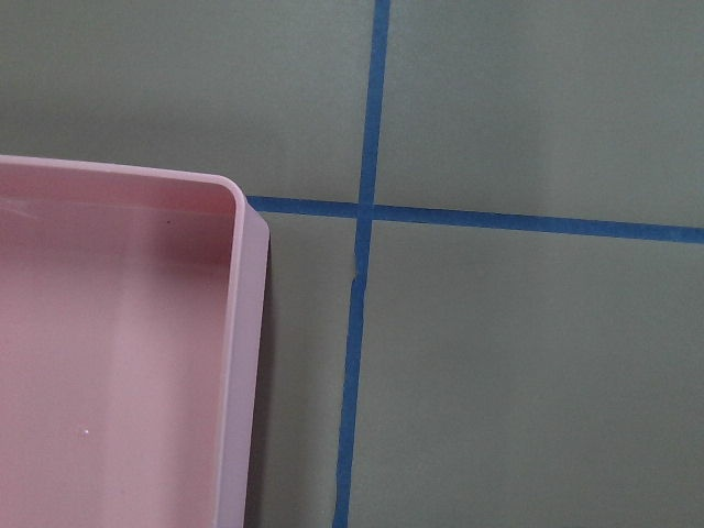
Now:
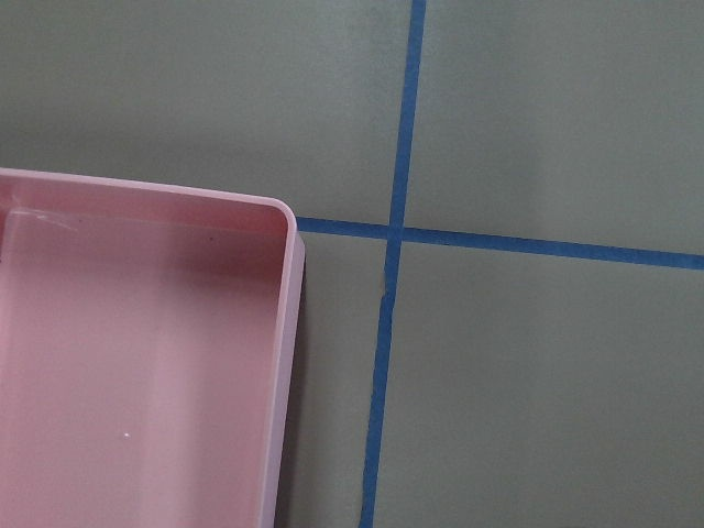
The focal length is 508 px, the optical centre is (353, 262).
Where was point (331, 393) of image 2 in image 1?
[301, 384]
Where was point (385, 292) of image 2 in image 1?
[356, 275]
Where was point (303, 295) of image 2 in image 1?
[268, 280]
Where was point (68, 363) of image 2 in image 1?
[21, 358]
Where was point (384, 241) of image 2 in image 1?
[353, 220]
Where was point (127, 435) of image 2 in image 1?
[85, 430]
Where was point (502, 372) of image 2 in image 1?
[482, 358]
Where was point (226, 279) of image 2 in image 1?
[185, 266]
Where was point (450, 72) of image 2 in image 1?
[421, 35]
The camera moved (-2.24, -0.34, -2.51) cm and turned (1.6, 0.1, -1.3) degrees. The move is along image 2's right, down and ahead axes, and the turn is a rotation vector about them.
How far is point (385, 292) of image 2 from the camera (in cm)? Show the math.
Match in image 1: (356, 275)
Lens distortion: small
With the camera's turn undone = (356, 275) rotated by (-1.6, -0.1, 1.3) degrees = (355, 289)
Parallax in x = 355 - 385 = -30 px
Pixels from centre = 355 - 353 = 2 px
Depth = (focal length * move right - pixels from centre * move ahead) / parallax = (508 * (-2.24) - 2 * (-2.51)) / (-30) = (-1137.92 - (-5.02)) / (-30) = -1132.9 / (-30) = 37.8 cm
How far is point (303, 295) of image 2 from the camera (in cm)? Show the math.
Match in image 1: (268, 280)
Lens distortion: small
With the camera's turn undone = (268, 280) rotated by (-1.6, -0.1, 1.3) degrees = (266, 292)
Parallax in x = 266 - 303 = -37 px
Pixels from centre = 266 - 353 = -87 px
Depth = (focal length * move right - pixels from centre * move ahead) / parallax = (508 * (-2.24) - (-87) * (-2.51)) / (-37) = (-1137.92 - 218.37) / (-37) = -1356.29 / (-37) = 36.7 cm
